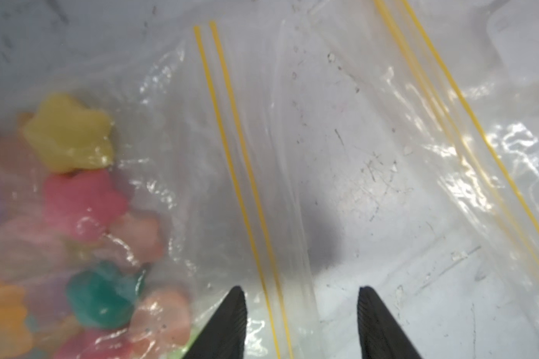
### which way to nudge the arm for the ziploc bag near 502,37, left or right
right

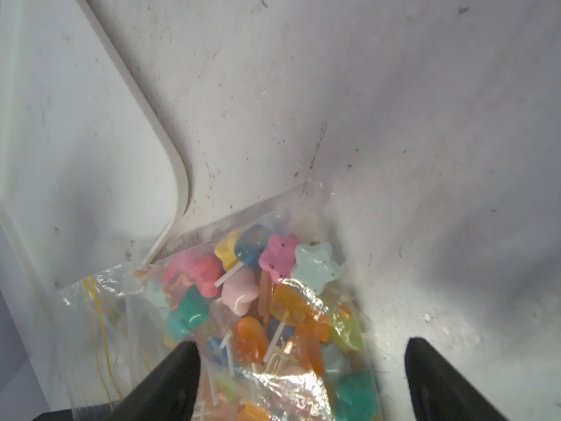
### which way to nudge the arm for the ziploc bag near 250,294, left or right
left

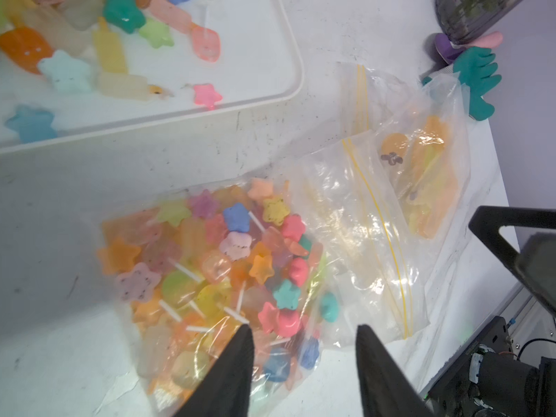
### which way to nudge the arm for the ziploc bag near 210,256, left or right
left

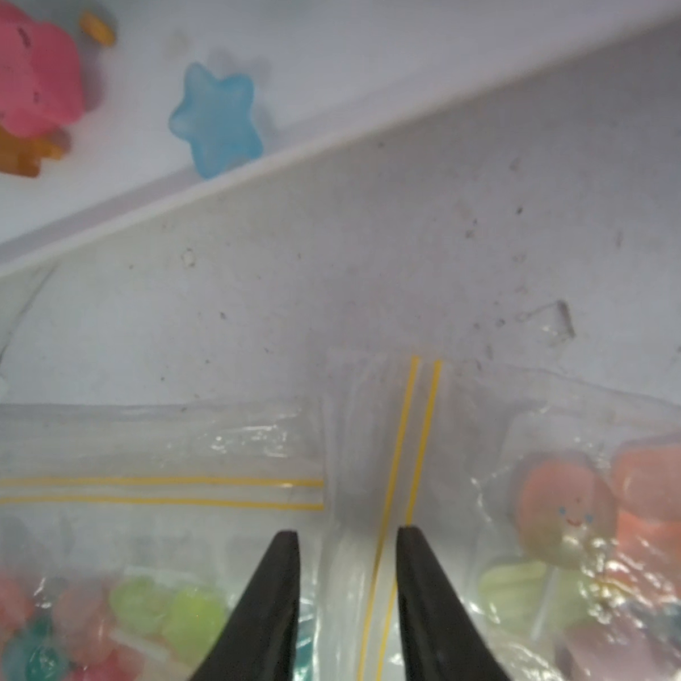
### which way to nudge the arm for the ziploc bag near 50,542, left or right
left

